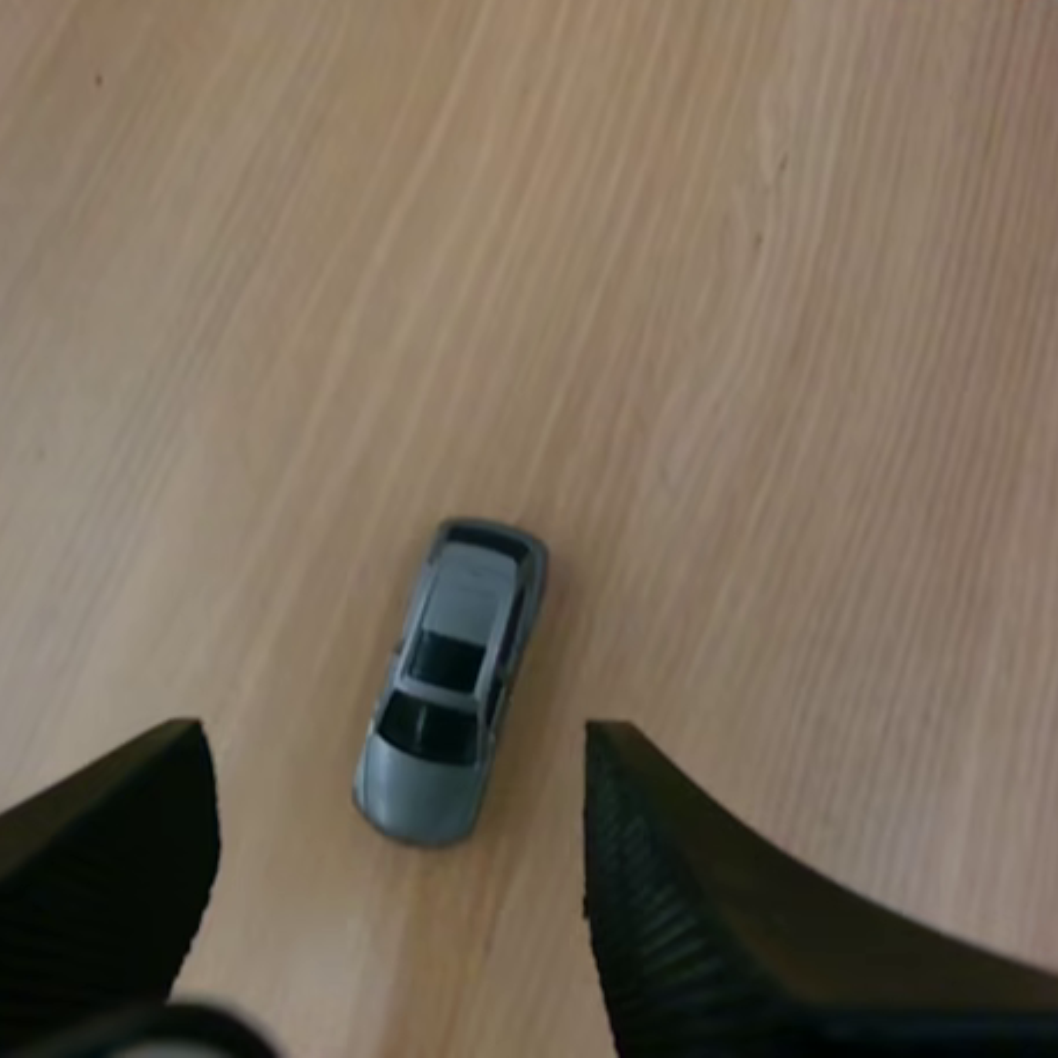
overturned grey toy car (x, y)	No overturned grey toy car in view.
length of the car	0.067 meters.
